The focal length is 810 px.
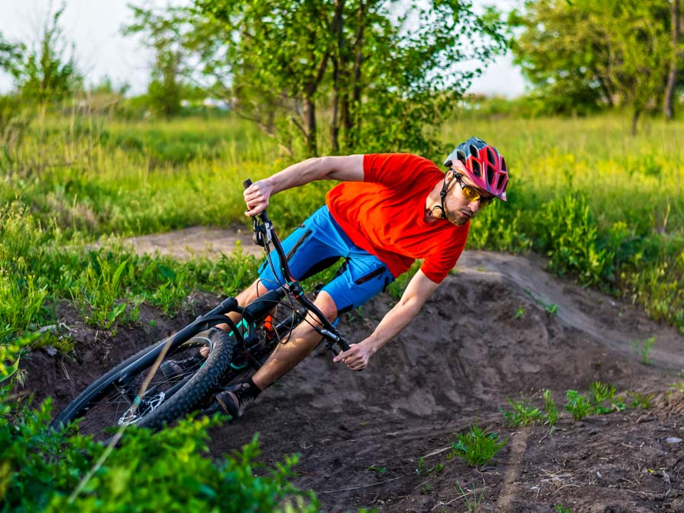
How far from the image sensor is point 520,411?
18.5 ft

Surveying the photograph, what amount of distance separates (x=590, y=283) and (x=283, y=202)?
345 cm

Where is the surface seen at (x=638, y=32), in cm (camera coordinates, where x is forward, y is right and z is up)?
(2423, 898, 679)

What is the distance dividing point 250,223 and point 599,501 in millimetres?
5431

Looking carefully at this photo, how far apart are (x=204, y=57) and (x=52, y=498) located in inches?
526

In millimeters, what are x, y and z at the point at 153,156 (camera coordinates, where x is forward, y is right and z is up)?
(13964, -3190, 1685)

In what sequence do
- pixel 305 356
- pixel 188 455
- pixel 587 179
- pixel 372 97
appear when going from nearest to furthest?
pixel 188 455, pixel 305 356, pixel 372 97, pixel 587 179

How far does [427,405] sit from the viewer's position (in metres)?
6.48

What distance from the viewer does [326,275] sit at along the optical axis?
22.7 ft

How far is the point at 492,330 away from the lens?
7435mm

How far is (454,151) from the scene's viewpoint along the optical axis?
4.72m

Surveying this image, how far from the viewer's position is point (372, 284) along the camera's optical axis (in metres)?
4.93

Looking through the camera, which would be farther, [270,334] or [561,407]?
[561,407]

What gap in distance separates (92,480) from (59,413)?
2.47 m

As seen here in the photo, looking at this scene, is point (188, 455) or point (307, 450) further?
point (307, 450)

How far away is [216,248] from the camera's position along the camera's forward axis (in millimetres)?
7691

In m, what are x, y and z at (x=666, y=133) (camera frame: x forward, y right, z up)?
(17.47, 7.09, 2.69)

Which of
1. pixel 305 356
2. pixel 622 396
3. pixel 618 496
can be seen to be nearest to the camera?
pixel 618 496

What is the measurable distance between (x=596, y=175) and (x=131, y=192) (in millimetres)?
6469

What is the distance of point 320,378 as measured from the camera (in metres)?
6.32

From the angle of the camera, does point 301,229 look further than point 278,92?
No

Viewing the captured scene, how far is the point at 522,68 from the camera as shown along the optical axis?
32.8m

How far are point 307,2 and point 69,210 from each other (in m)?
3.27
